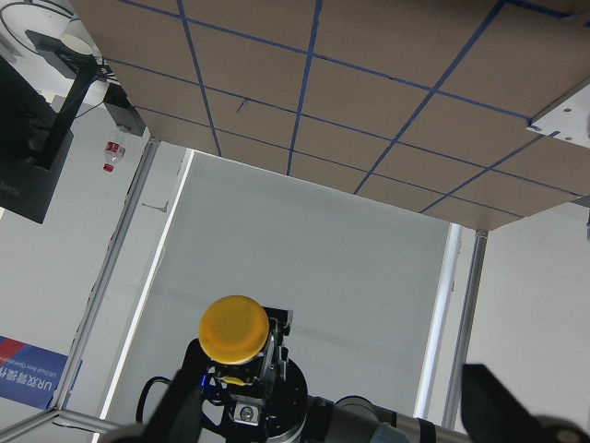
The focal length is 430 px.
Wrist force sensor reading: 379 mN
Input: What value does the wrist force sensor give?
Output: 379 mN
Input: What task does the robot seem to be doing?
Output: No clear task can be made out from this photo.
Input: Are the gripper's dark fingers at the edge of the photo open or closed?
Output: They look open
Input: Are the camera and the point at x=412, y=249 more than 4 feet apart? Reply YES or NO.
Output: YES
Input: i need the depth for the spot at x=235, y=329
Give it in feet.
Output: Estimated at 1.0 feet.
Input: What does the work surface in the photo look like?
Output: It is a brown surface marked with a grid of blue lines.
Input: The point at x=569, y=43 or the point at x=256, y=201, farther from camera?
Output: Probably the point at x=256, y=201.
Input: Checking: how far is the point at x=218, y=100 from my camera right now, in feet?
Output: Roughly 3.5 feet from the viewpoint.
